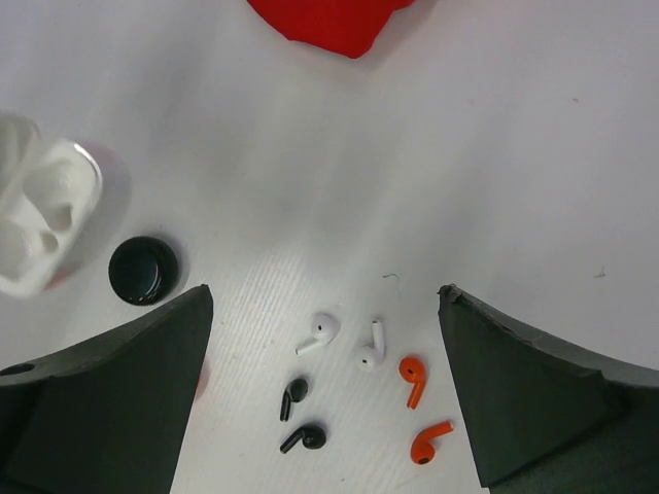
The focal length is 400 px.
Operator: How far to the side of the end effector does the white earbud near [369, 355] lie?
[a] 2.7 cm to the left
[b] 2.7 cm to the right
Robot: [b] 2.7 cm to the right
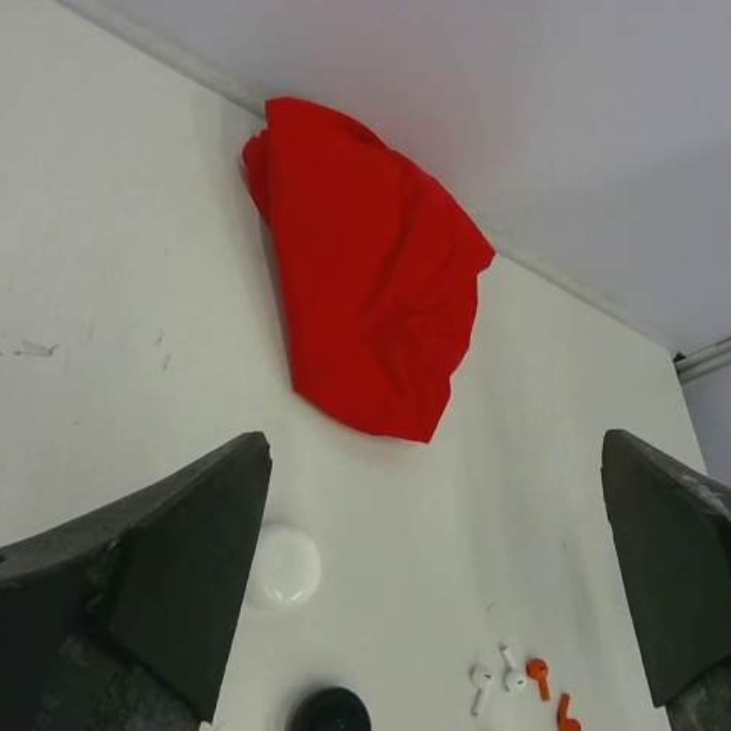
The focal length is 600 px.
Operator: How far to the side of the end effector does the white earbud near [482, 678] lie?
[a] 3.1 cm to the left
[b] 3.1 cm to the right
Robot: [b] 3.1 cm to the right
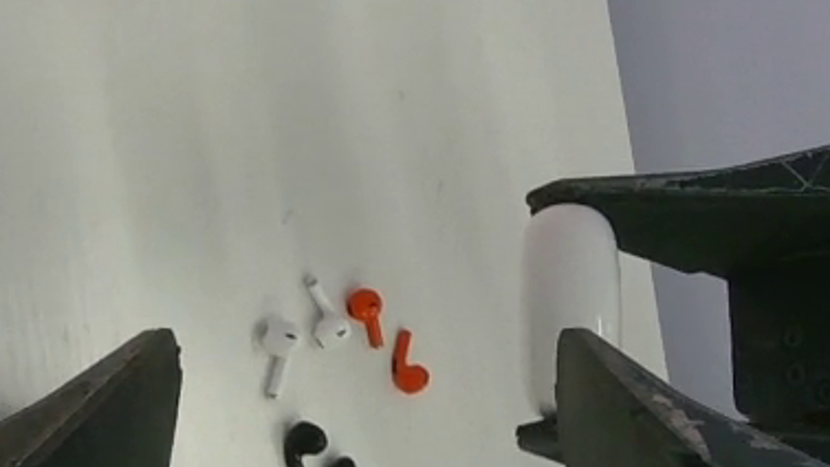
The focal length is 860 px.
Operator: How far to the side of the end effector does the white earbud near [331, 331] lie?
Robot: 1.7 cm to the left
